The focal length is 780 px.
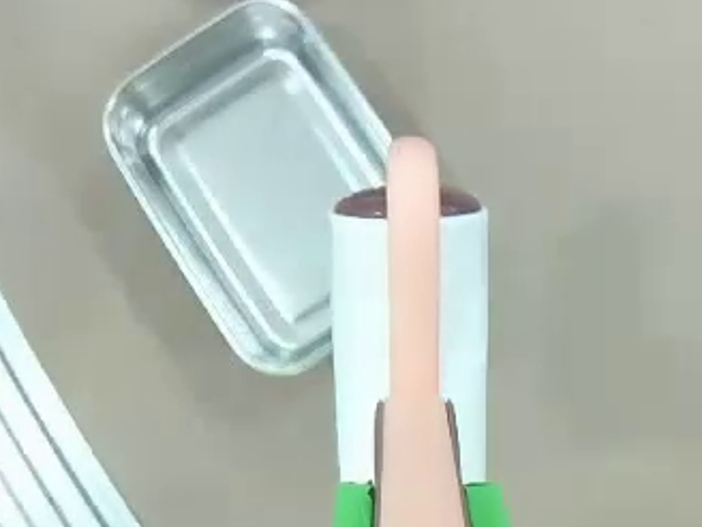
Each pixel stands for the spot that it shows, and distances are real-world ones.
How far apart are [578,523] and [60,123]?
0.406m

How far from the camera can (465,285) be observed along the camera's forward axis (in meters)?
0.191

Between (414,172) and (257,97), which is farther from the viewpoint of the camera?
(257,97)

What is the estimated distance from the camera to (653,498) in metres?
0.431

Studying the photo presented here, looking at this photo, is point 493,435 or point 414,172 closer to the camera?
point 414,172

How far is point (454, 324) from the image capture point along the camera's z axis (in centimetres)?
18.9

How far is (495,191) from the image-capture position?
0.451 metres

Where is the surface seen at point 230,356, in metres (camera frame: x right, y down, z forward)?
(-0.071, 0.053, 0.451)

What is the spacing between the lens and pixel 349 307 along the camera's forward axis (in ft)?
0.622

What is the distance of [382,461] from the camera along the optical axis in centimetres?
13.8

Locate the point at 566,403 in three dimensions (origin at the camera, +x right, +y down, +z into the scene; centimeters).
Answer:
(12.6, 8.1, 43.9)

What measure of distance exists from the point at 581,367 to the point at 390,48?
0.733ft

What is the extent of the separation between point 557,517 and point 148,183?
31.0cm

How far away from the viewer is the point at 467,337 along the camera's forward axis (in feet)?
0.632

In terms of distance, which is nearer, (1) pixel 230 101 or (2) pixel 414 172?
(2) pixel 414 172

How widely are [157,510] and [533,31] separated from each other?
372mm

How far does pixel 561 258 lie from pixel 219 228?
20.2 centimetres

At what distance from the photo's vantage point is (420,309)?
16.2 centimetres

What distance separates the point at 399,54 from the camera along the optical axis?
462 millimetres

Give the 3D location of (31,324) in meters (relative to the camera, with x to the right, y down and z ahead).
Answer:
(-0.201, 0.034, 0.459)

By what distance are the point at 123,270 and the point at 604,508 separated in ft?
1.063
